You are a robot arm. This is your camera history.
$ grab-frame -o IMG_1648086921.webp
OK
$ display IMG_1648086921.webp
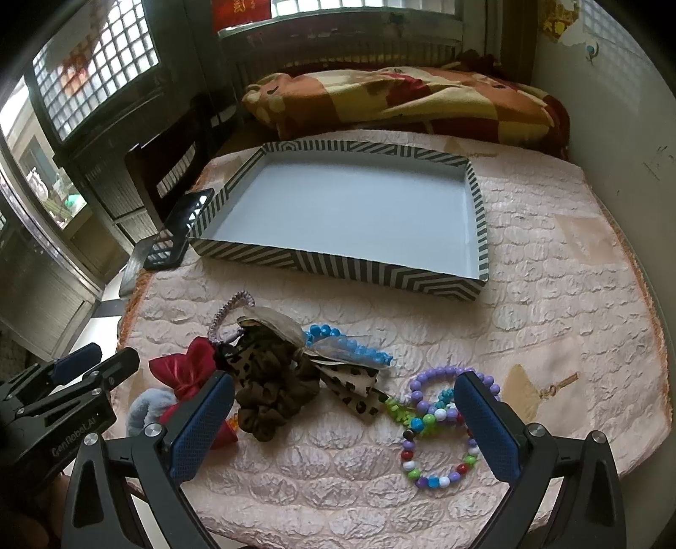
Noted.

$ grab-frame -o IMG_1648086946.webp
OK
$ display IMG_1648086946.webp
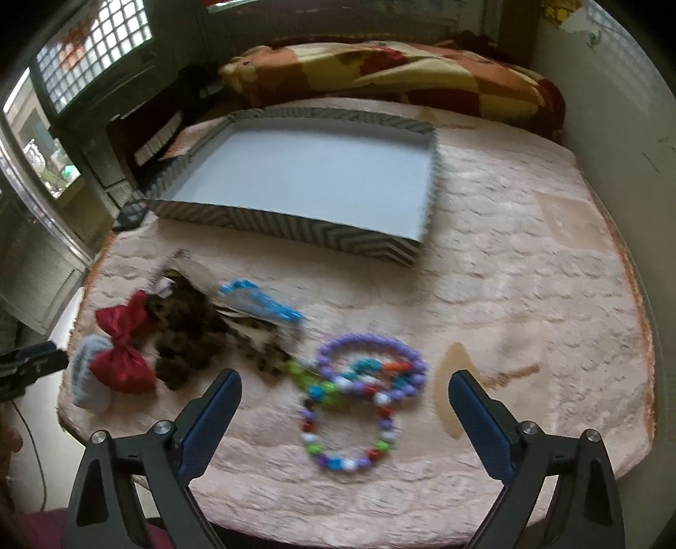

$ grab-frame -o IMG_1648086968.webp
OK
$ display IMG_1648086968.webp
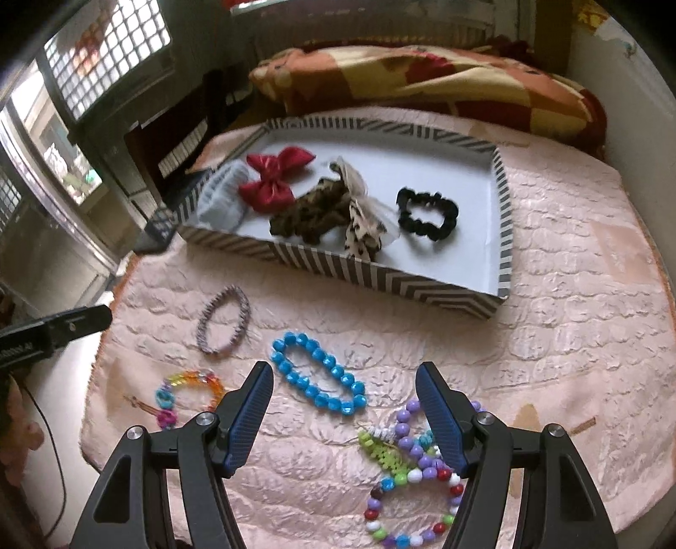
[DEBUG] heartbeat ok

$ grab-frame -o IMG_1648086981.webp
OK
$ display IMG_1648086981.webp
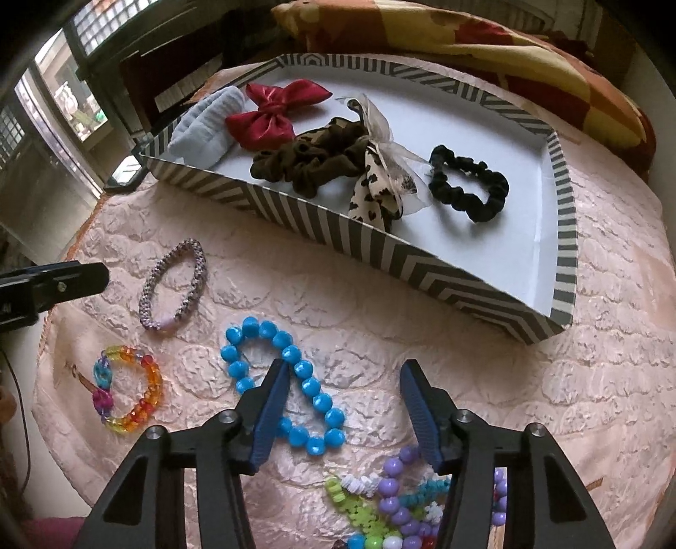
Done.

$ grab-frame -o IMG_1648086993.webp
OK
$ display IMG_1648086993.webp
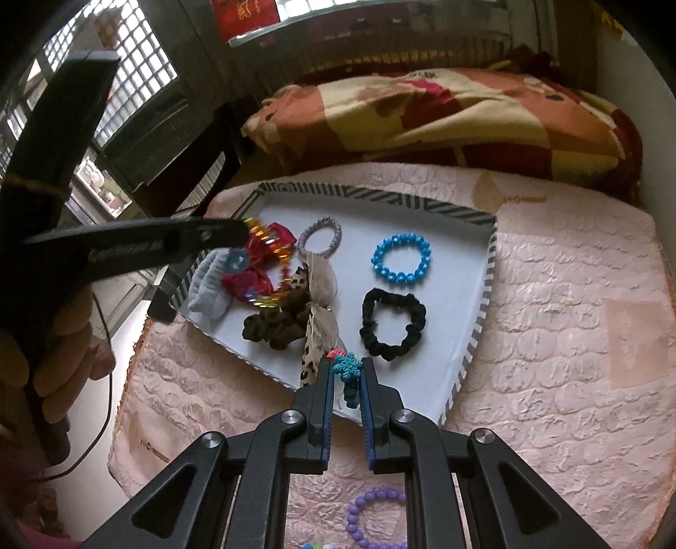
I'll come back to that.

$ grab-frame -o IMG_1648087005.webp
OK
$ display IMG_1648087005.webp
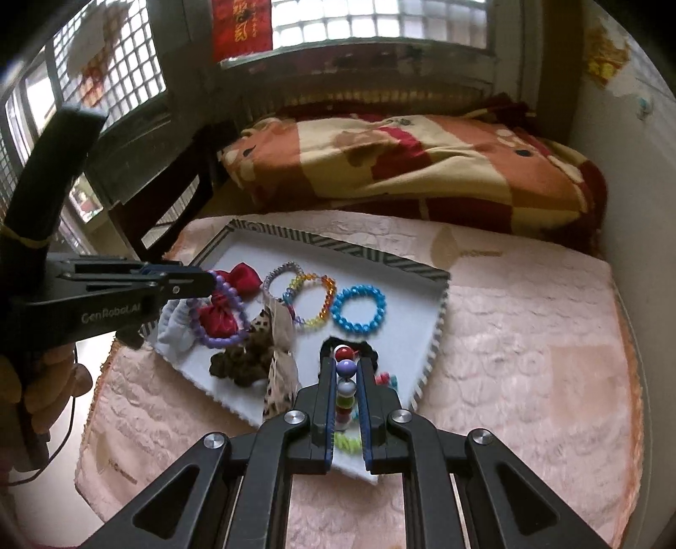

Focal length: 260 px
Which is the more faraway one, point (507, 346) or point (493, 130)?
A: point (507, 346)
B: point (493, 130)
B

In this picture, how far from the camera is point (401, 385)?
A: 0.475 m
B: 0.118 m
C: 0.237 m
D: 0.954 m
C

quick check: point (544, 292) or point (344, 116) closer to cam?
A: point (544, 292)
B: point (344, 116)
A

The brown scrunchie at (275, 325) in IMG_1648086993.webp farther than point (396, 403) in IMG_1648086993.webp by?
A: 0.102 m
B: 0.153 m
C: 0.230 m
B

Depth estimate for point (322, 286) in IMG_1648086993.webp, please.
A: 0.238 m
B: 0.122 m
A

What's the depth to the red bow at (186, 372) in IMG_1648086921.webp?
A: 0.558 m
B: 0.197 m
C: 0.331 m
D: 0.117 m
B

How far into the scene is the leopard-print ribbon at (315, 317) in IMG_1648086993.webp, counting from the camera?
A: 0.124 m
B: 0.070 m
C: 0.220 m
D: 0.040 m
C

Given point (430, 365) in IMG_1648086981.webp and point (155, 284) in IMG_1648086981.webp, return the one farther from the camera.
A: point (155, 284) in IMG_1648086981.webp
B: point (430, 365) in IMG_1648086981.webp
A

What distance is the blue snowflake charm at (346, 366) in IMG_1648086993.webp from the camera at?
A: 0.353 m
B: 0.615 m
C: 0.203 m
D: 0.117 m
D

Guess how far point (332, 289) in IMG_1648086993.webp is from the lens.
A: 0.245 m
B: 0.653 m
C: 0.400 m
A

